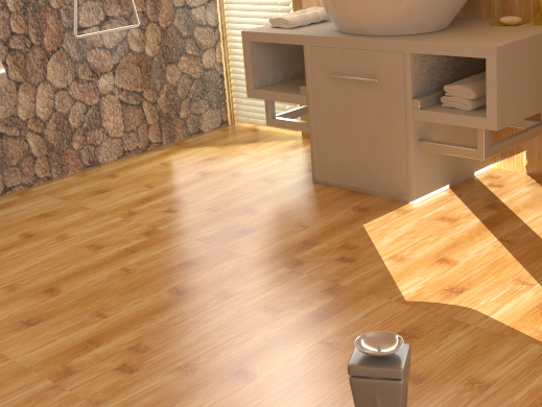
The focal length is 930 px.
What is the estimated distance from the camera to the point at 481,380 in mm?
2090

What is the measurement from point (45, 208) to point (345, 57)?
1.27 m

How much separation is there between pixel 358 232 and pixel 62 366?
113 cm

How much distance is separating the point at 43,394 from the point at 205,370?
0.39 metres

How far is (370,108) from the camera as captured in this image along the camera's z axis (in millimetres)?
3261

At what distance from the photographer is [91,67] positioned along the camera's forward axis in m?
3.91

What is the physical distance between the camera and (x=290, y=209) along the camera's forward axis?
10.8ft

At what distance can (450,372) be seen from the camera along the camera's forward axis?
2135mm

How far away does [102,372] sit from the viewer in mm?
2268

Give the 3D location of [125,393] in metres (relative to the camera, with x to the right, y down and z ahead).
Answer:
(-0.34, 0.44, 2.16)

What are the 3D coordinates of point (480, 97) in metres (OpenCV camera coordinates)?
(0.69, -0.35, 3.07)

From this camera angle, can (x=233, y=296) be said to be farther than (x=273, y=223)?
No

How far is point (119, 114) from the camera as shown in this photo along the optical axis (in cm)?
405

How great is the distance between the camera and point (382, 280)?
2654mm

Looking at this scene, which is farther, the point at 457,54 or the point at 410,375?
the point at 457,54

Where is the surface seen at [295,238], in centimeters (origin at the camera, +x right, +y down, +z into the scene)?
(8, 11, 302)

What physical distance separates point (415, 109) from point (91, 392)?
1.52m

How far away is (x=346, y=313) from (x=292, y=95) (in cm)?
127

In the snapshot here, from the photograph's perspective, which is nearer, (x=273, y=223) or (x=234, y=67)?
(x=273, y=223)

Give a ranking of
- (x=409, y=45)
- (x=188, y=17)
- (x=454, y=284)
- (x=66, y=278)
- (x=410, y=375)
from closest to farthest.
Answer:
1. (x=410, y=375)
2. (x=454, y=284)
3. (x=66, y=278)
4. (x=409, y=45)
5. (x=188, y=17)

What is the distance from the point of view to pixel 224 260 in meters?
2.89

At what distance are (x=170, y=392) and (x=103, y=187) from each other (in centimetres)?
173

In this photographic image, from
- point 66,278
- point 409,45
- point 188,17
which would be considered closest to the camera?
point 66,278
